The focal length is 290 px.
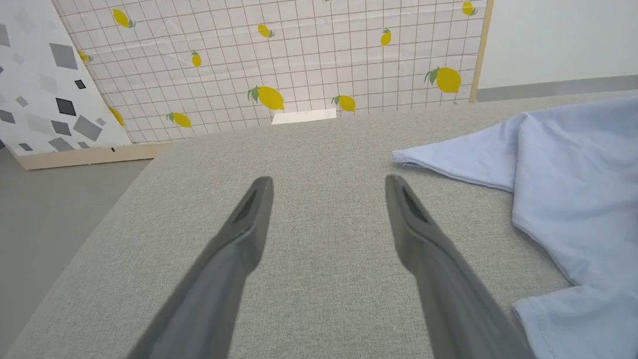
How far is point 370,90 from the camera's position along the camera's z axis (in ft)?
3.080

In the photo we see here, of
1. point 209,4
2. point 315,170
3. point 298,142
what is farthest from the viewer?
point 209,4

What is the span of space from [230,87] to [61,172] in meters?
0.875

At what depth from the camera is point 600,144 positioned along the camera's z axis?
0.934 ft

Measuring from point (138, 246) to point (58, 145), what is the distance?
1168mm

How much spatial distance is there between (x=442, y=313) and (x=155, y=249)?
306 millimetres

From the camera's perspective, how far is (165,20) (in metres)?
0.799

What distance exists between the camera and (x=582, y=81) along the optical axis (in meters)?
1.099

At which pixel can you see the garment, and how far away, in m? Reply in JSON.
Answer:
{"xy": [588, 186], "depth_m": 0.266}

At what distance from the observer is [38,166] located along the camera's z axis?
1.157 m

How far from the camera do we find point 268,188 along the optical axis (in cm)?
10.3

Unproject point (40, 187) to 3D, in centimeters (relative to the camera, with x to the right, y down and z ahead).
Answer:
(-112.6, 3.5, 110.4)

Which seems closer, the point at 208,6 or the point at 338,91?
the point at 208,6

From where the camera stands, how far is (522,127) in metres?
0.320

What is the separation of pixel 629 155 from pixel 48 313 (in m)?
0.593

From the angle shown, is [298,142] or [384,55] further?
[384,55]

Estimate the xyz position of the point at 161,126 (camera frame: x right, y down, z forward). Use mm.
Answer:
(-579, -195, 1031)

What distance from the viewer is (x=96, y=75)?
2.969ft
